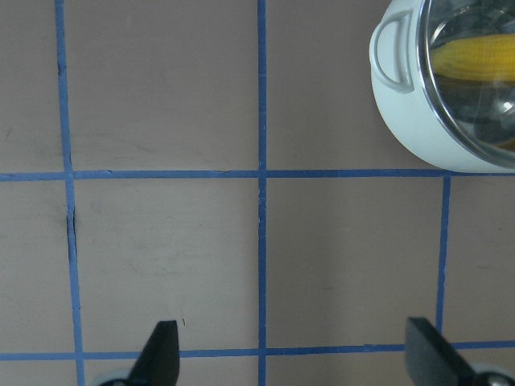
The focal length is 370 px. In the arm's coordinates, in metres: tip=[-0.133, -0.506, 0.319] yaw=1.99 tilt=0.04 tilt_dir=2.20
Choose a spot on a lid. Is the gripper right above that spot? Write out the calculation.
Lid: at (465, 42)
Where the gripper would land: (259, 215)
Error right in the picture ≈ 0.213 m
Error up in the picture ≈ 0.190 m
Picture right, in the arm's axes = (cos(yaw), sin(yaw)) = (cos(1.99), sin(1.99)) = (-0.407, 0.913)
Picture up, in the arm's axes = (-sin(yaw), cos(yaw)) = (-0.913, -0.407)
Move = error right × picture right + error up × picture up = 0.213 × (-0.407, 0.913) + 0.190 × (-0.913, -0.407) = (-0.260, 0.117) m
Target = tip + move = (-0.133, -0.506) + (-0.260, 0.117) = (-0.393, -0.389) m
Distance to move = √((-0.260)² + 0.117²) = 0.285 m
Lined up (within 0.02 m)? 0.285 ≥ 0.02, so no
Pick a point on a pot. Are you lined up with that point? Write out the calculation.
Pot: at (449, 112)
Where the gripper would land: (259, 215)
Error right in the picture ≈ 0.170 m
Error up in the picture ≈ 0.113 m
Picture right, in the arm's axes = (cos(yaw), sin(yaw)) = (cos(1.99), sin(1.99)) = (-0.407, 0.913)
Picture up, in the arm's axes = (-sin(yaw), cos(yaw)) = (-0.913, -0.407)
Move = error right × picture right + error up × picture up = 0.170 × (-0.407, 0.913) + 0.113 × (-0.913, -0.407) = (-0.172, 0.109) m
Target = tip + move = (-0.133, -0.506) + (-0.172, 0.109) = (-0.305, -0.397) m
Distance to move = √((-0.172)² + 0.109²) = 0.204 m
Lined up (within 0.02 m)? 0.204 ≥ 0.02, so no
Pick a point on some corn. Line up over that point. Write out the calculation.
Corn: at (484, 58)
Where the gripper would land: (259, 215)
Error right in the picture ≈ 0.229 m
Error up in the picture ≈ 0.172 m
Picture right, in the arm's axes = (cos(yaw), sin(yaw)) = (cos(1.99), sin(1.99)) = (-0.407, 0.913)
Picture up, in the arm's axes = (-sin(yaw), cos(yaw)) = (-0.913, -0.407)
Move = error right × picture right + error up × picture up = 0.229 × (-0.407, 0.913) + 0.172 × (-0.913, -0.407) = (-0.250, 0.139) m
Target = tip + move = (-0.133, -0.506) + (-0.250, 0.139) = (-0.383, -0.367) m
Distance to move = √((-0.250)² + 0.139²) = 0.286 m
Lined up to begin with (within 0.02 m)? 0.286 ≥ 0.02, so no
